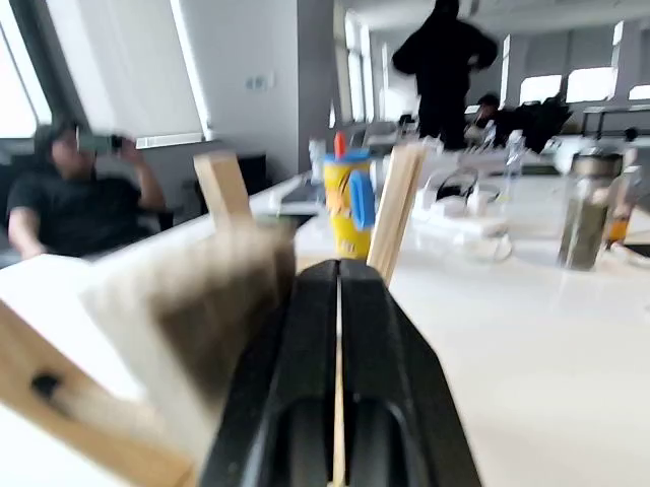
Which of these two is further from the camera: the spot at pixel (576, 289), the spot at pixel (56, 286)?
spot at pixel (56, 286)

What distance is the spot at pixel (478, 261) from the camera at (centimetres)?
54.9

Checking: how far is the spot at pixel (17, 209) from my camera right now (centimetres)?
105.4

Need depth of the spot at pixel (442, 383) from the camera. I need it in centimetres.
6.0

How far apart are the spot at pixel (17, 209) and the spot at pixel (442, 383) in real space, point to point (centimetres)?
149.5

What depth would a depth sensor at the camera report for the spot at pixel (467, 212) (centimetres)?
69.7

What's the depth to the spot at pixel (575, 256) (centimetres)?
47.7

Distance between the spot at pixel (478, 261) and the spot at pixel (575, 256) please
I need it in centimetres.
13.5

